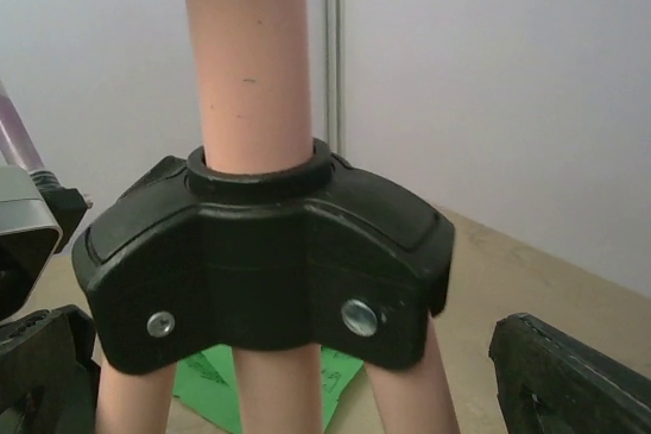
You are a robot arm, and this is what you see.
I need to line up with the green sheet-music pages near [207, 388]. How far sideways in inches? Positive means left. +2.7
lateral/vertical alignment correction for the black tripod hub near [266, 263]
I need it in inches. Count left and down as positive. +0.1, -1.2
image from the wrist: is it up or down to get on the green sheet-music pages near [207, 388] down
What's the remaining forward stroke to the green sheet-music pages near [207, 388] in inches? 9.0
